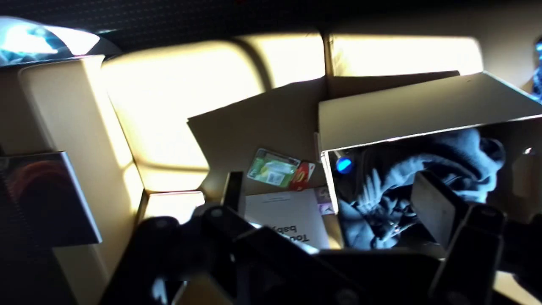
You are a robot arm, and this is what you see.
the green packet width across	12.2 centimetres
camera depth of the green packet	86.4 centimetres
